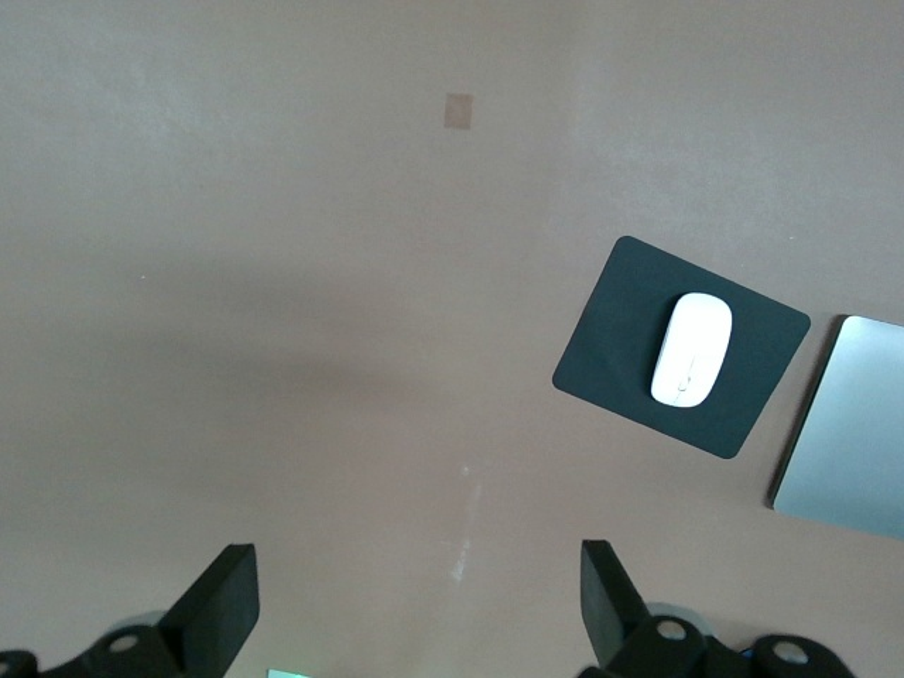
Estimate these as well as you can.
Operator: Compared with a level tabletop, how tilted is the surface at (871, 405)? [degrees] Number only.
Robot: 1
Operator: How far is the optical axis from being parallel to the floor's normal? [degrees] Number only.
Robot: 12
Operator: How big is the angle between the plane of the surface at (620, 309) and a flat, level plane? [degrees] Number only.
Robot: 0
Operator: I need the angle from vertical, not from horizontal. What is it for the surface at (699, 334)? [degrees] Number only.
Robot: 85
